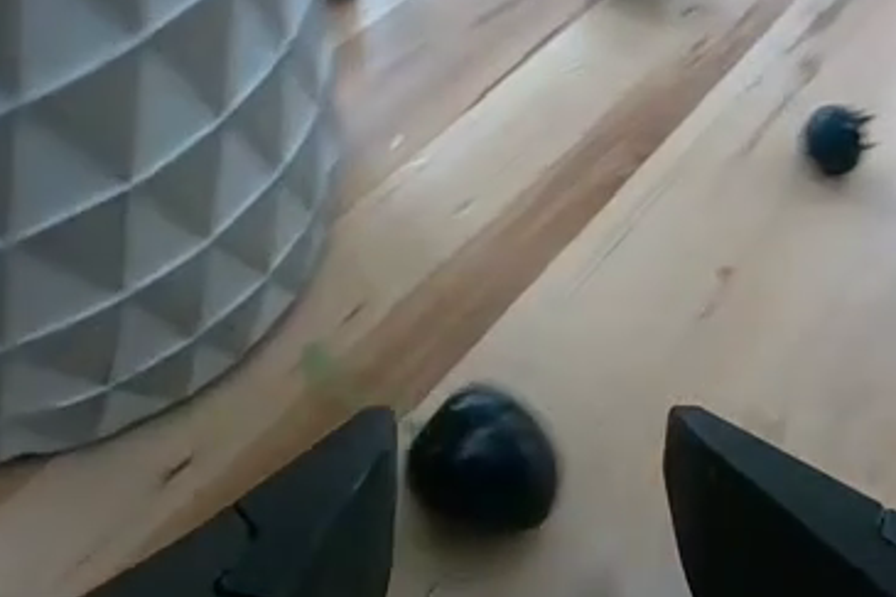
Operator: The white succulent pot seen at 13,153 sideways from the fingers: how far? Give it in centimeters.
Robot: 6.4 to the left
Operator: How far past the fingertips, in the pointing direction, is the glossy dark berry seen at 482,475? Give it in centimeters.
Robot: 1.0
